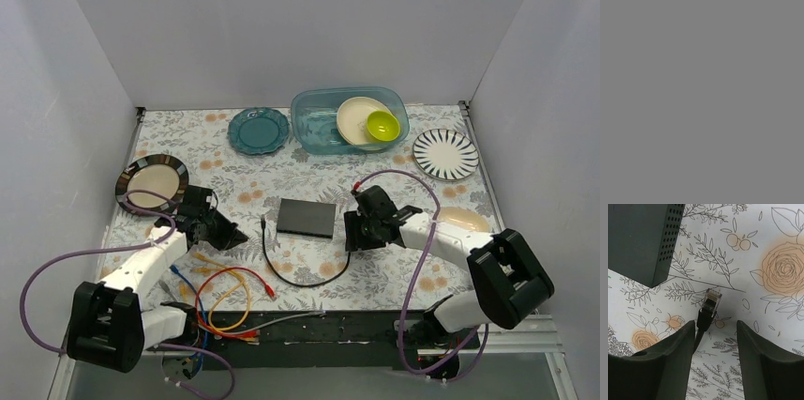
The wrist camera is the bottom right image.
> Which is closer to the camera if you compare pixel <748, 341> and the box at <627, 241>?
Pixel <748, 341>
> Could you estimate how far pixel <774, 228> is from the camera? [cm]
11.1 cm
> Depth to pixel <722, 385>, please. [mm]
189 mm
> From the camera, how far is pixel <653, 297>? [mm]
165 mm
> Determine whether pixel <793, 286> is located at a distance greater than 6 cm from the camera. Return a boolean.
True
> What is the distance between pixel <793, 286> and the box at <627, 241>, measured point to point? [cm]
12.9 cm
